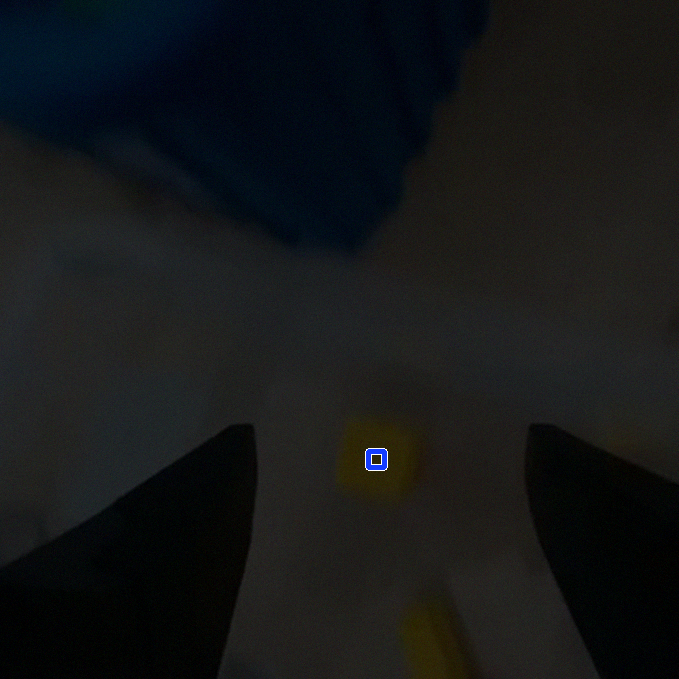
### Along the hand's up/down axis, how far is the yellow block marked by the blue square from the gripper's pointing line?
Estimate: 8.5 cm down.

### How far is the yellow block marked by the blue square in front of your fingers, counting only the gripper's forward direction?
The yellow block marked by the blue square: 14.1 cm.

